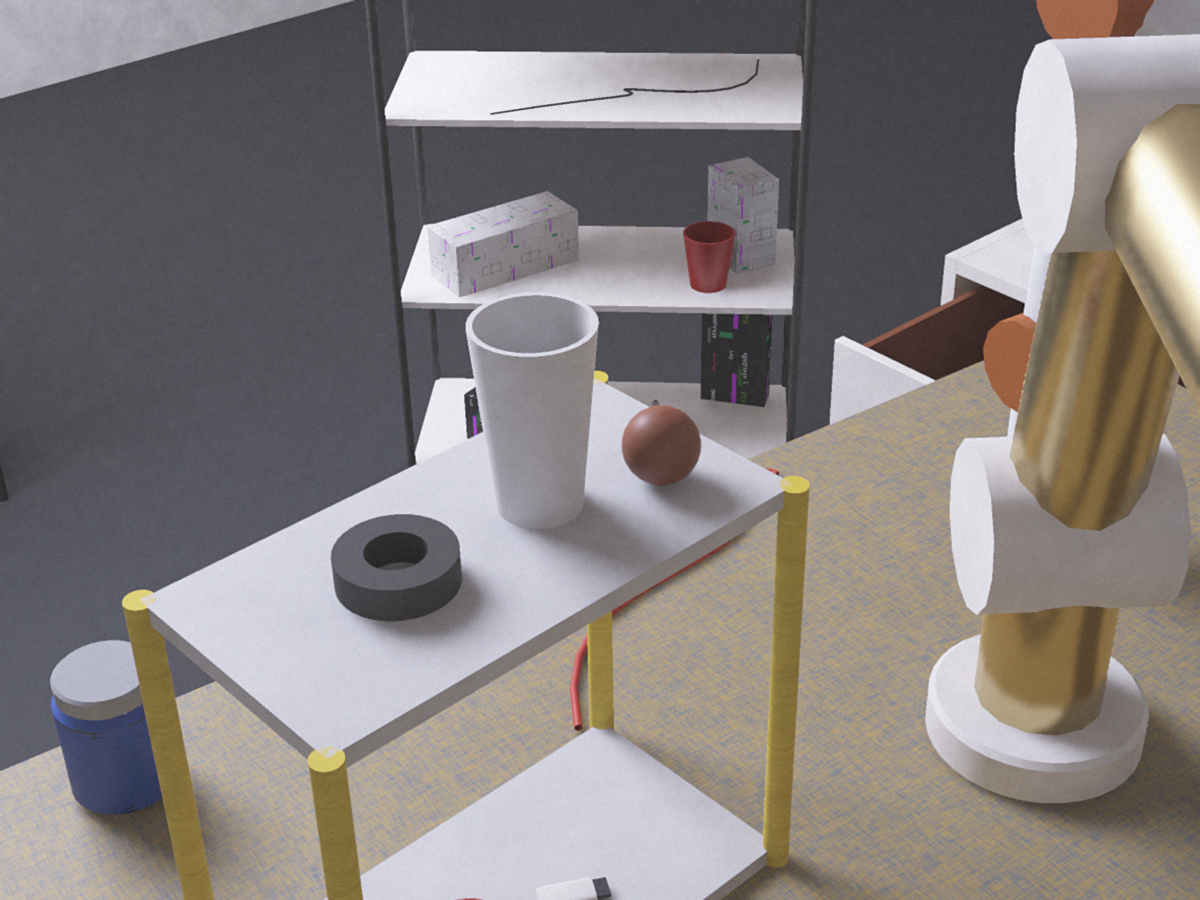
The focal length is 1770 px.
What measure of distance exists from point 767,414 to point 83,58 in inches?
101.78

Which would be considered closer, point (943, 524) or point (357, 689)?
point (357, 689)

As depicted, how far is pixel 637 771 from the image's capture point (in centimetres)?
115.2

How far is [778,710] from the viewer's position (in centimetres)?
102.6

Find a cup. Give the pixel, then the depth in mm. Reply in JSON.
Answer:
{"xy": [535, 402], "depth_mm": 868}

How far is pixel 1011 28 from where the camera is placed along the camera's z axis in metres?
4.581

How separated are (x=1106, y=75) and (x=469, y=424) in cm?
166.2

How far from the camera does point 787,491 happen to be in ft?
3.095

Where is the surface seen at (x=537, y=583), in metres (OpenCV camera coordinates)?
(-0.031, 0.066, 0.879)

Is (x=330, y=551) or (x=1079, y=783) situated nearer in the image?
(x=330, y=551)

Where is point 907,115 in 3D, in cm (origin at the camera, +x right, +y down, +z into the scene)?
(71.4, -77.7, 410.6)

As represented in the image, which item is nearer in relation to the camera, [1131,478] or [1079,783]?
[1131,478]

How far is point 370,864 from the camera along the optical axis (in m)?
1.103

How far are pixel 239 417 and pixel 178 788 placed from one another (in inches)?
84.78

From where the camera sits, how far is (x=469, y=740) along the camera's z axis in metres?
1.197

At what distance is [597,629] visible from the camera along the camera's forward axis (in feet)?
3.740

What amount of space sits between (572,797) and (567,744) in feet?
0.164

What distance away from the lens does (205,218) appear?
3.704 metres
